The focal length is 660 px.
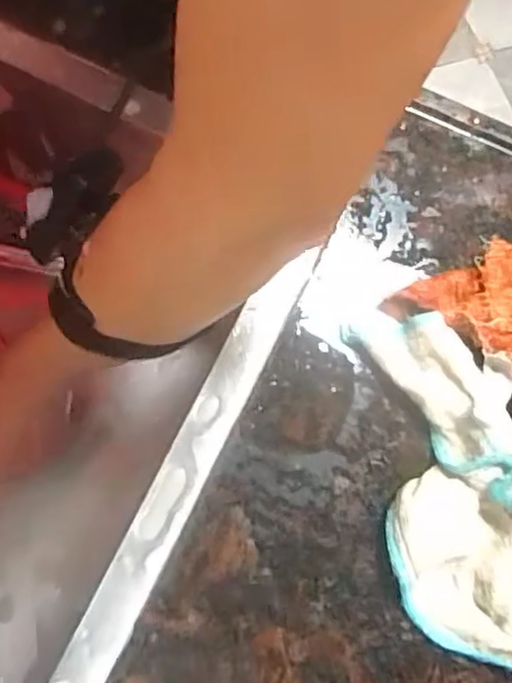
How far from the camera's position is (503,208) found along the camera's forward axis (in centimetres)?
38.8

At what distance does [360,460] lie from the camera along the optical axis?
353 mm

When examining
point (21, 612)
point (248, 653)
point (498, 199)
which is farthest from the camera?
point (21, 612)

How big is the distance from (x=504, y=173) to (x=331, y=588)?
0.252 metres

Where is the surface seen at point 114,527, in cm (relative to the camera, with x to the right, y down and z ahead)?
(-10.9, 13.9, 52.7)

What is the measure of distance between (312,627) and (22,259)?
1.178ft

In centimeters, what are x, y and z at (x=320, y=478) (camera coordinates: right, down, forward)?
(3.2, 6.7, 34.9)

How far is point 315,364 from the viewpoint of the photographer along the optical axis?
1.183ft

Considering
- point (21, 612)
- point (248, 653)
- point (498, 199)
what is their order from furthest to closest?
point (21, 612), point (498, 199), point (248, 653)

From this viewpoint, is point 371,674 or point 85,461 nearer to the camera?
point 371,674

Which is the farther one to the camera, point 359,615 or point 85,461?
point 85,461

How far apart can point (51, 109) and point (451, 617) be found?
381 millimetres

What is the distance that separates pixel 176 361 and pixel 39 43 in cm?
27.4

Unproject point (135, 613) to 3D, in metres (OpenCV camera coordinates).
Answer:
(-0.058, 0.125, 0.330)

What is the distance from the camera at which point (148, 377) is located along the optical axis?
0.558 m

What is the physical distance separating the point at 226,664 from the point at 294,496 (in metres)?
0.080

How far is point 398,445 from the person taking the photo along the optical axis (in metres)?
0.356

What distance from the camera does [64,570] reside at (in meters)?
0.515

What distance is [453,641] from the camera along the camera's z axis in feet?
1.102

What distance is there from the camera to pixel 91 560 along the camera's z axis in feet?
1.699

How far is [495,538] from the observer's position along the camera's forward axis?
0.342 meters

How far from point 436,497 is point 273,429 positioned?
8.6cm
